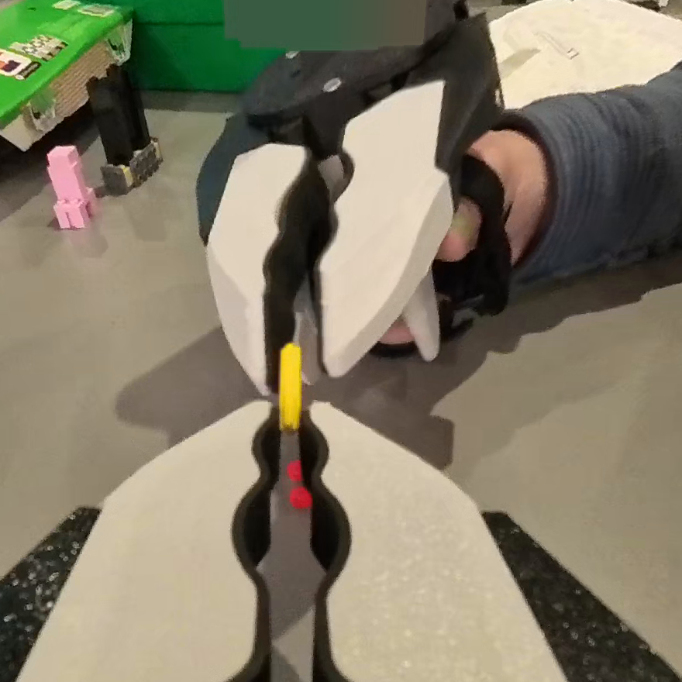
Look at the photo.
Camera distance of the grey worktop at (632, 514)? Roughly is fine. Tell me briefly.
Maybe 0.20 m.

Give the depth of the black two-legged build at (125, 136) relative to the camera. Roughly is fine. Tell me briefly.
Maybe 0.41 m.

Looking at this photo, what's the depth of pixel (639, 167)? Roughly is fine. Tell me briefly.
Roughly 0.28 m.

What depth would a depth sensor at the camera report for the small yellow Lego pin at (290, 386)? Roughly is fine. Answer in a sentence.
I'd say 0.14 m.

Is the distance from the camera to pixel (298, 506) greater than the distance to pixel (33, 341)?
no

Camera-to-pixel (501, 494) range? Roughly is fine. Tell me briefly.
Maybe 0.21 m.

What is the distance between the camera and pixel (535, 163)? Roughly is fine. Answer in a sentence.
It's about 0.26 m away.

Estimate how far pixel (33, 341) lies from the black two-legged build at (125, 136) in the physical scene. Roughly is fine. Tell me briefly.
Roughly 0.17 m in a straight line.

